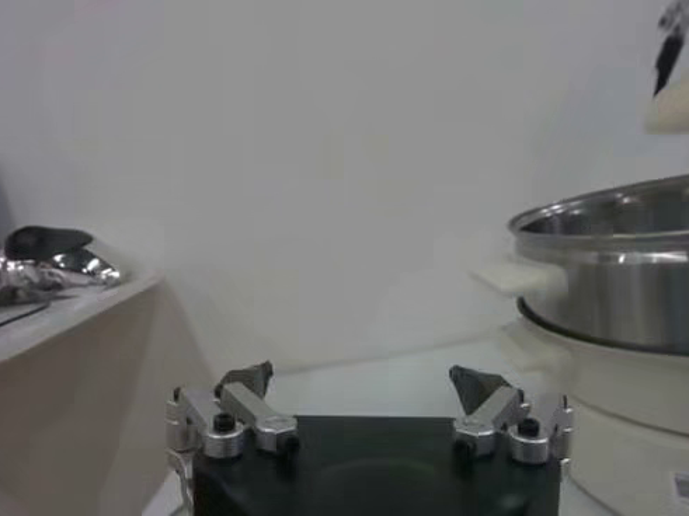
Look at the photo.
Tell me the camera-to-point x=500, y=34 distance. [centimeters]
63.8

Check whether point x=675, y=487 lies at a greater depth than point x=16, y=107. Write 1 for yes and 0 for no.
0

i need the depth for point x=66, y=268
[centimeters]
66.6

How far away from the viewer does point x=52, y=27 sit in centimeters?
67.9

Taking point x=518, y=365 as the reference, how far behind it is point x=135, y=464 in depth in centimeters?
45.6

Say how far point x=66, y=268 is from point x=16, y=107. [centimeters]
26.7

